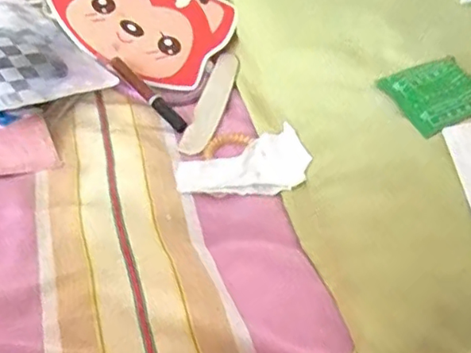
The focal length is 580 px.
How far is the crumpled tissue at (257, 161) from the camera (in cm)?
46.6
